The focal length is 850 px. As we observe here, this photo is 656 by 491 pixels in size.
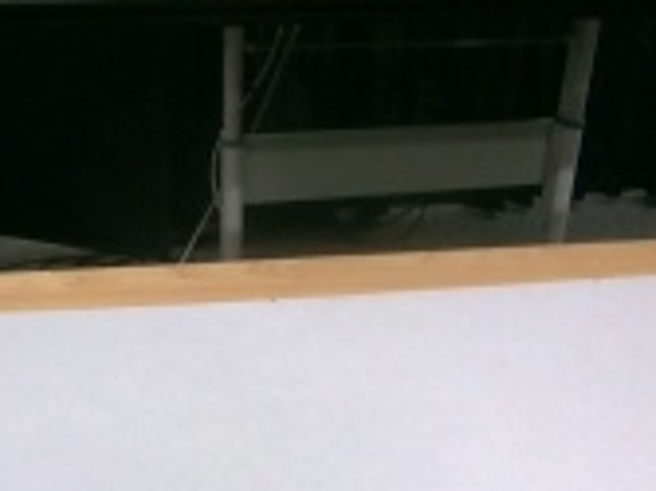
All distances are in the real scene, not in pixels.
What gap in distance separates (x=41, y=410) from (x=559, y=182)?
5.987ft

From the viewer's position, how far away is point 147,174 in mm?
2105

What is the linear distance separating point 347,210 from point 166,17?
1.485m

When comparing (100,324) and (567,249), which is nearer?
(100,324)

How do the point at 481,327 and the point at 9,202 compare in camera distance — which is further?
the point at 9,202

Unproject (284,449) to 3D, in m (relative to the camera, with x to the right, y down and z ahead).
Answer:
(-0.019, 0.088, 0.364)

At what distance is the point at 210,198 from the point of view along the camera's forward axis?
230.7 centimetres

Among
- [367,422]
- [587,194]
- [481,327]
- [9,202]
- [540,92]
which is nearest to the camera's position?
[367,422]

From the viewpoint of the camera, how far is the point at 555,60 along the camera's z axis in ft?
8.198

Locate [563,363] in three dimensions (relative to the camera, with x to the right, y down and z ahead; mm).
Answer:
(119, 61, 452)

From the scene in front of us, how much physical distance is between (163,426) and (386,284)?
0.230m

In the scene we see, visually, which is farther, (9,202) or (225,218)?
(9,202)

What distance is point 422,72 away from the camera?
2402 mm

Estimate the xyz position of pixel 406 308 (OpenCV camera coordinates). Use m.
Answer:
(0.044, 0.037, 0.501)

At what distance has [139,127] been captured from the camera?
6.754 ft

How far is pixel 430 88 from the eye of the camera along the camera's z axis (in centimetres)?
242.6

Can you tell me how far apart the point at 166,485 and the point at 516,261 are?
1.183 feet

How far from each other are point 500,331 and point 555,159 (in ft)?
5.412

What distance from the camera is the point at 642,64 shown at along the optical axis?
265.0 cm

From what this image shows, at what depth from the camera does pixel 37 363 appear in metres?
0.418

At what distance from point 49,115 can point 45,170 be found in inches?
5.49

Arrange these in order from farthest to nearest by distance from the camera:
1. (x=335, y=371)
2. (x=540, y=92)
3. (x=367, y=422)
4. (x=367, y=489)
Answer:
(x=540, y=92)
(x=335, y=371)
(x=367, y=422)
(x=367, y=489)

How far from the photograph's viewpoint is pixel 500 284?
0.580m
